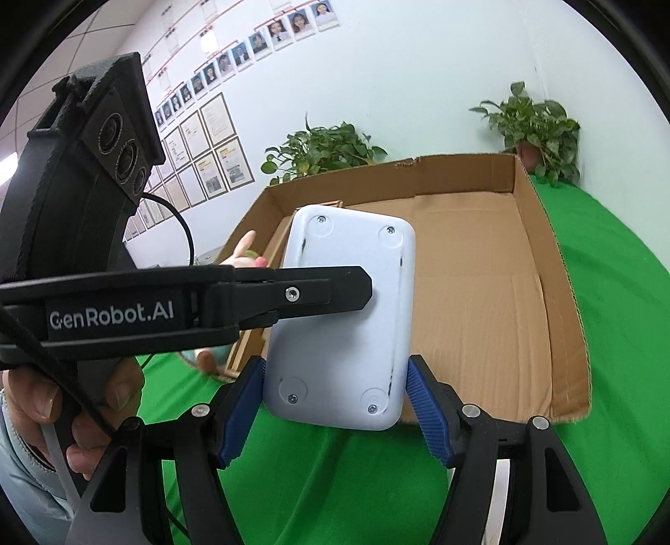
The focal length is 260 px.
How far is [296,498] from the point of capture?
0.183 m

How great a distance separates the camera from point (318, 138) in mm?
995

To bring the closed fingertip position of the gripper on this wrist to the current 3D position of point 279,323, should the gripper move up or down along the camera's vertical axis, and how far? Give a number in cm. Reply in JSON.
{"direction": "up", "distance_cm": 2.2}

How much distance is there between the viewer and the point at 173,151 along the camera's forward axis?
4.873ft

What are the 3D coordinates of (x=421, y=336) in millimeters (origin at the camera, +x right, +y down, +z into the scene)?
(94, 49, 264)

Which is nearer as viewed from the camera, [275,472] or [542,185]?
[275,472]

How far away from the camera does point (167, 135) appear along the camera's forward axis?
55.28 inches

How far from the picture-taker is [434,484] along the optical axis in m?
0.162

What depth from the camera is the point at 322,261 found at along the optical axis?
4.77 inches

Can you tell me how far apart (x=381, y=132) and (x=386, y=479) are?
1249 millimetres

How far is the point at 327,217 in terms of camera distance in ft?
0.411

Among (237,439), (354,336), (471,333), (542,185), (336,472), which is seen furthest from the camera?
(542,185)

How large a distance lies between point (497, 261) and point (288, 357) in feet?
0.934

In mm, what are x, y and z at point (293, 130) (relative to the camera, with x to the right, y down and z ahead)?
(-213, -840, 1161)

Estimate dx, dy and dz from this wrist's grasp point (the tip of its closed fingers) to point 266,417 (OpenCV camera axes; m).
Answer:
(-0.080, 0.112, 0.140)

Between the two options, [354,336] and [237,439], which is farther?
[354,336]

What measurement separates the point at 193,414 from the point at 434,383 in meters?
0.089

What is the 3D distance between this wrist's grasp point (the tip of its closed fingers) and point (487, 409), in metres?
0.173

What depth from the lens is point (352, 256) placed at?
12.2 cm

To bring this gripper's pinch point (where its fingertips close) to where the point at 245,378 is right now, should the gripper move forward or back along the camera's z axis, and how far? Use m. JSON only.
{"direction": "back", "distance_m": 0.035}

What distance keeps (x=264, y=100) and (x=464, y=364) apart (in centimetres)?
148.4

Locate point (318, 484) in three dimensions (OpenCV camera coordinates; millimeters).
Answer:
(-14, 181, 192)

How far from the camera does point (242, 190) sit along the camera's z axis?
59.54 inches

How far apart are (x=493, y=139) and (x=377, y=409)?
48.81 inches

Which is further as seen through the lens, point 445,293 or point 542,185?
point 542,185

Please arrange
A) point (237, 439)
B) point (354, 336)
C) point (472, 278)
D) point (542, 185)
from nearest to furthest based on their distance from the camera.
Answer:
point (237, 439) → point (354, 336) → point (472, 278) → point (542, 185)

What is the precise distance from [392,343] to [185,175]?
2080mm
